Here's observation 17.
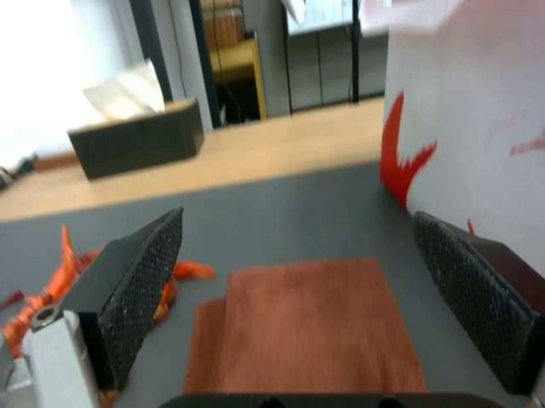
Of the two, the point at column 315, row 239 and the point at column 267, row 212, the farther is the point at column 267, row 212.
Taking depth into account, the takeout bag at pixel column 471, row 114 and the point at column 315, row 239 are 166 mm apart.
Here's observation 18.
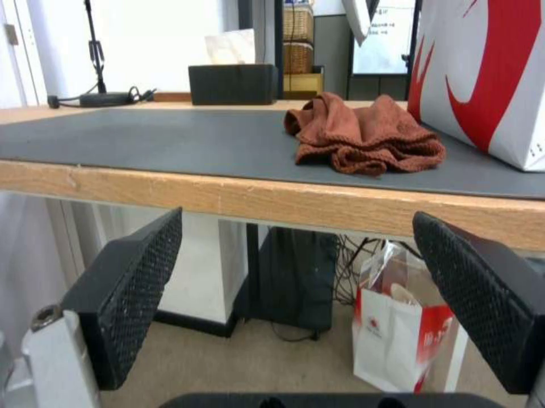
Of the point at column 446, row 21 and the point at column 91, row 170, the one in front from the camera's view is the point at column 91, row 170.
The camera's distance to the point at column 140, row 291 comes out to 83 mm.
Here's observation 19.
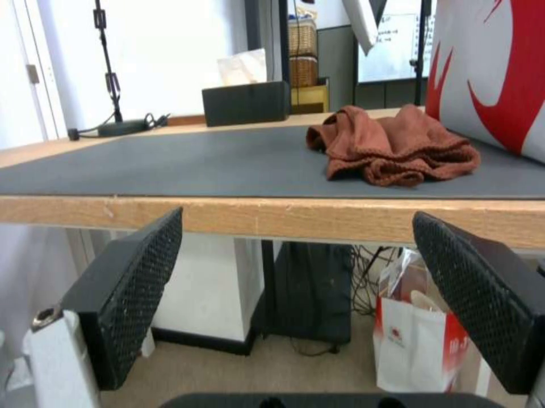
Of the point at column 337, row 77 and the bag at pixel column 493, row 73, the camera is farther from the point at column 337, row 77.
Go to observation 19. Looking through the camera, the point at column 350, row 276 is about 1402 mm away.
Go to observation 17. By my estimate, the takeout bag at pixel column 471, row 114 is 168 mm from the camera.
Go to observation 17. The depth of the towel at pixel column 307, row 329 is 196 mm.
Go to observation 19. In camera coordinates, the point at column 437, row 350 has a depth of 857 mm.
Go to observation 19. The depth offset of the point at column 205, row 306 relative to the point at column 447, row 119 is 782 mm.
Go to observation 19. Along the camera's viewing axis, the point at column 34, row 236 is 942 mm out.
